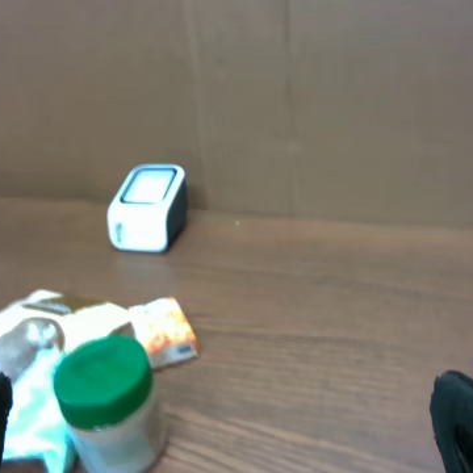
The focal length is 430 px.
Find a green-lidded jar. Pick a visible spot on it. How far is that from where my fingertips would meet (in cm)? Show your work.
Where the fingertips would meet: pixel (228, 390), depth ≈ 9.5 cm
Green-lidded jar: pixel (105, 392), depth ≈ 27.5 cm
Forward = object depth - fingertip depth = 27.5 - 9.5 = 18.0 cm
Right of the fingertips ≈ -7.9 cm
Down from the fingertips ≈ 6.7 cm
Distance = √(forward² + right² + down²) = √(18.0² + (-7.9)² + 6.7²) = 20.8 cm
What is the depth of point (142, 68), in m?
0.65
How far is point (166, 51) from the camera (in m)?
0.63
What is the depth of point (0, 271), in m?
0.60
